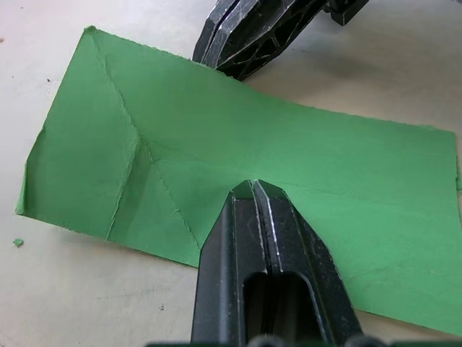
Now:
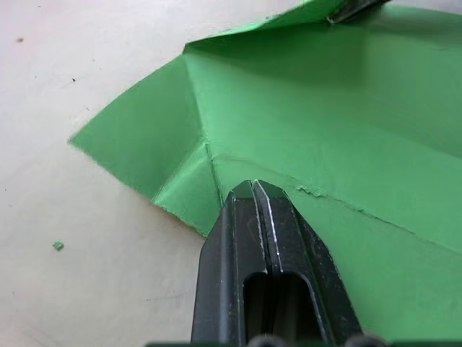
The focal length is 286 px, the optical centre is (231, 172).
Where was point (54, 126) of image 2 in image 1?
[24, 125]
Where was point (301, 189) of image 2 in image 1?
hidden
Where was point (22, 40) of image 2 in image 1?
[2, 40]
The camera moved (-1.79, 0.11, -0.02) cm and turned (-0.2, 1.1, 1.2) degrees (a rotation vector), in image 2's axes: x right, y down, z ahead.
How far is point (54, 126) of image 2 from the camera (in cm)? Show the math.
Same point in image 1: (24, 125)
Lens distortion: small
With the camera's turn undone = (24, 125) rotated by (0.2, -1.1, -1.2) degrees = (14, 128)
Disparity in x = 14 - 54 = -40 px
Pixels from centre = 14 - 231 = -217 px
Depth = (focal length * move right - pixels from centre * move ahead) / disparity = (286 * (-1.79) - (-217) * (-0.02)) / (-40) = (-511.94 - 4.34) / (-40) = -516.28 / (-40) = 12.9 cm
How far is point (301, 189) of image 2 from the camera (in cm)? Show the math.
Same point in image 1: hidden, so can't triangulate
Estimated depth: about 10.4 cm
